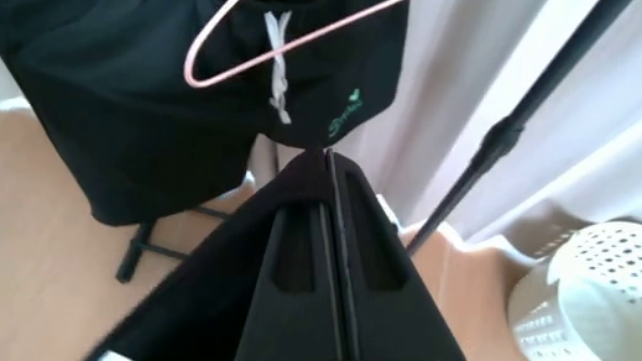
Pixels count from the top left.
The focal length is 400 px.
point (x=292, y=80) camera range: 51 cm
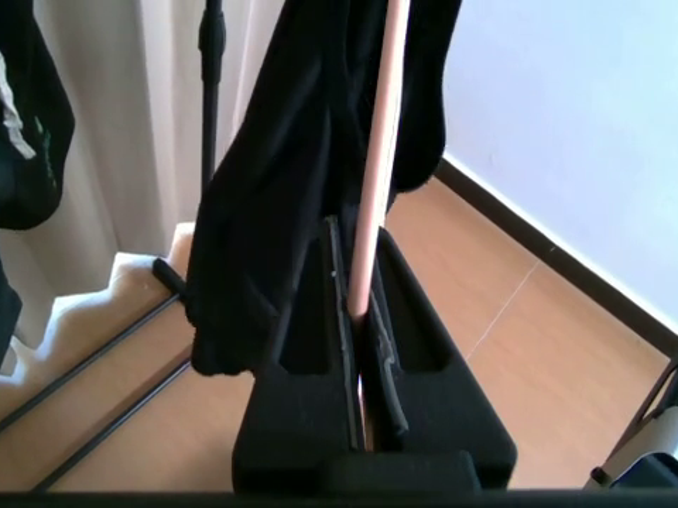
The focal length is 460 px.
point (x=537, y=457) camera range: 126 cm
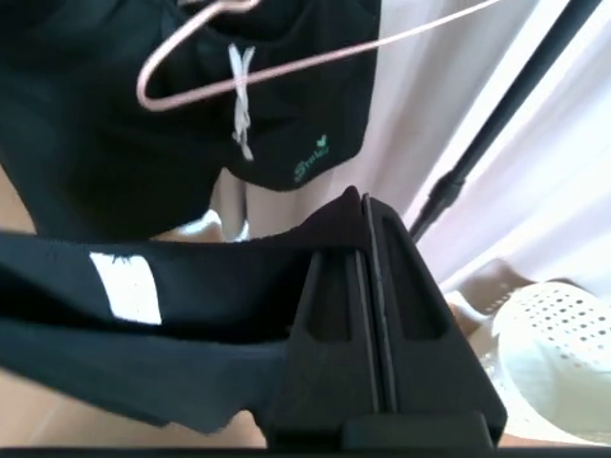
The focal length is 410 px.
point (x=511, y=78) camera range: 57 cm
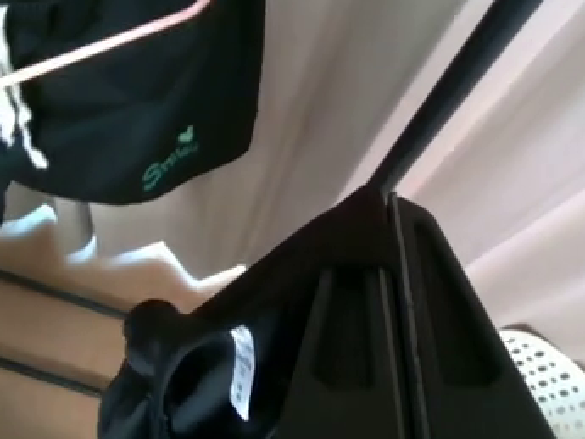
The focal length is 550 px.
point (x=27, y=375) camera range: 115 cm
